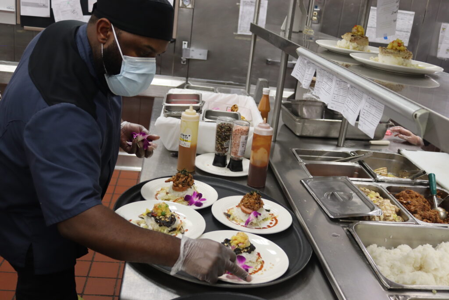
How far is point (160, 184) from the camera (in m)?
1.880
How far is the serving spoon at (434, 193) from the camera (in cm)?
200.8
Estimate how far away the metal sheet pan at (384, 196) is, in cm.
191.1
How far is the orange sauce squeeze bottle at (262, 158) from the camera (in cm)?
199.1
